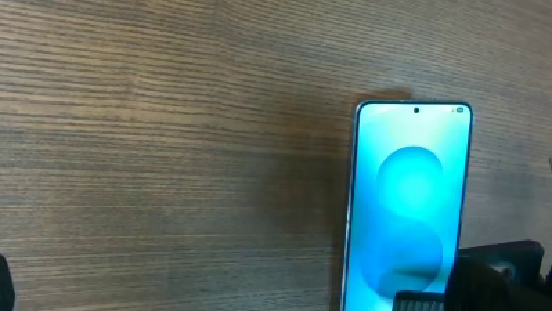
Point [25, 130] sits 7.1 inches from the camera.
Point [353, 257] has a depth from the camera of 10.7 inches.
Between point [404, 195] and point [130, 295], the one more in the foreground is point [130, 295].
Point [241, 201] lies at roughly 9.4 inches from the camera.
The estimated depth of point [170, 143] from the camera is 8.3 inches.
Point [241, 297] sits 9.9 inches from the camera.
